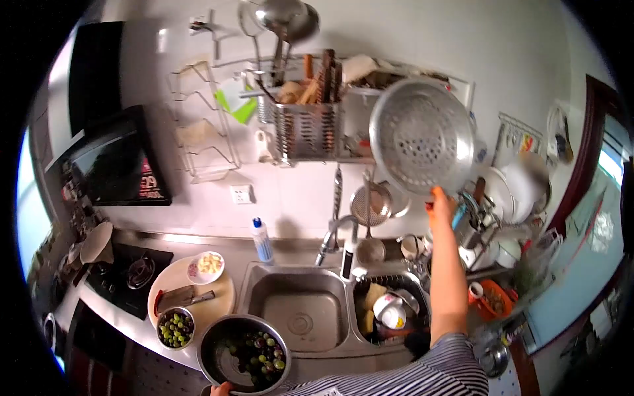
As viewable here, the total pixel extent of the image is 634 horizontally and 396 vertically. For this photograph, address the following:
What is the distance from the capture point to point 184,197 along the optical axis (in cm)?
71.9

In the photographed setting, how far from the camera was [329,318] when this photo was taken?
36.82 inches

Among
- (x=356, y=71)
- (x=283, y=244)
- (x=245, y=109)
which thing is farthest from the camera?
(x=283, y=244)

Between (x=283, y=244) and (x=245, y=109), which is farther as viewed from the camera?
(x=283, y=244)

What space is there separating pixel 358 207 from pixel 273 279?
50.7 cm

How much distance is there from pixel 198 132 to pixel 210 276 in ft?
1.800

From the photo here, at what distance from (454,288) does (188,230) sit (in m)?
1.014

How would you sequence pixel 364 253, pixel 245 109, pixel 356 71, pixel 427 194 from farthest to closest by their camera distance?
pixel 364 253 → pixel 245 109 → pixel 427 194 → pixel 356 71

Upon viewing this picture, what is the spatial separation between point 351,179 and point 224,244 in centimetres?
62.3

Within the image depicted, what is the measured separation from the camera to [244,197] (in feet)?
2.462

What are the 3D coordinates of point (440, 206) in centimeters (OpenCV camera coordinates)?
(24.3, 0.0, 38.7)

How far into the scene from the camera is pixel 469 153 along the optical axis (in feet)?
1.346

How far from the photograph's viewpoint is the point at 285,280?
85.6 centimetres

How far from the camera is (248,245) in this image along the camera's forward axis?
32.41 inches

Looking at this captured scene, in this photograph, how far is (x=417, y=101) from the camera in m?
0.403

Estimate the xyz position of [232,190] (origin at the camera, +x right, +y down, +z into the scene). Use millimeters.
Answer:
(-368, -64, 720)

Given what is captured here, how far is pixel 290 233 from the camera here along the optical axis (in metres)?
0.889

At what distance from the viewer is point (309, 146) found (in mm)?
459

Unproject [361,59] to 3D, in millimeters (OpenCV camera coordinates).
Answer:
(81, -347, 382)

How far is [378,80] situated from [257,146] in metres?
0.438

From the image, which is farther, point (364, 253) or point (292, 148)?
point (364, 253)

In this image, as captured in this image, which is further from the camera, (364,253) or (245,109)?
(364,253)

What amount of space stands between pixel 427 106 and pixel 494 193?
53.6 cm
